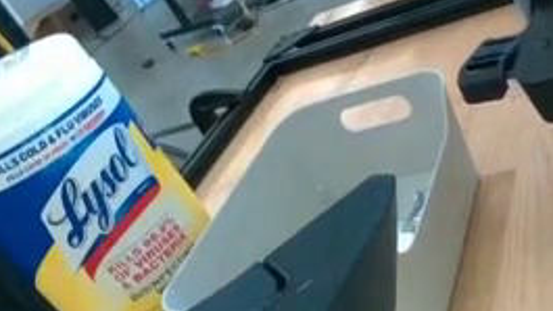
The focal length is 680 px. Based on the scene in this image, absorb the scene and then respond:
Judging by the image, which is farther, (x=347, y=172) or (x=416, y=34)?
(x=416, y=34)

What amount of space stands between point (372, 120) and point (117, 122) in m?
0.185

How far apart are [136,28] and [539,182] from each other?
516.9 cm

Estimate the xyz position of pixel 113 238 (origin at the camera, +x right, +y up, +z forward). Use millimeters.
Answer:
(-93, -48, 447)

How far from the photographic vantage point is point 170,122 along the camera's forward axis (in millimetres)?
3576

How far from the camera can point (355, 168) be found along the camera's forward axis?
52.2 cm

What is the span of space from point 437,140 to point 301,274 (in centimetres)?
41.3

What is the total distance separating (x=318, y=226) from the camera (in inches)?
3.44

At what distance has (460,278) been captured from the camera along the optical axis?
0.397 meters

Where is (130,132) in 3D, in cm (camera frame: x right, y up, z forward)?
(-8.8, 1.6, 45.6)

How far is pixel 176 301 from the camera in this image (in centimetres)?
39.6

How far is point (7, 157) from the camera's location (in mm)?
415

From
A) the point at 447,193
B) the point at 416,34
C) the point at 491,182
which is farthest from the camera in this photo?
the point at 416,34

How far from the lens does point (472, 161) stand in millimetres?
452

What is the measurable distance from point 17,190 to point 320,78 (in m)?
0.418

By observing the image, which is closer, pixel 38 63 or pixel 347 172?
pixel 38 63

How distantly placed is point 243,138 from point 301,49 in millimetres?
164

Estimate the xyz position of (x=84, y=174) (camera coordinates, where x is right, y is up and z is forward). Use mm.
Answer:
(-107, -9, 432)

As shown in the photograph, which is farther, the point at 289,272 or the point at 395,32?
the point at 395,32

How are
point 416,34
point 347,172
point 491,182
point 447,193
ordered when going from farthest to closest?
point 416,34 → point 347,172 → point 491,182 → point 447,193

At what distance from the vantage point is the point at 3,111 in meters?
0.410

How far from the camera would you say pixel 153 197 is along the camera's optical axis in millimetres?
461

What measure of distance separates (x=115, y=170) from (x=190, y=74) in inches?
146.21
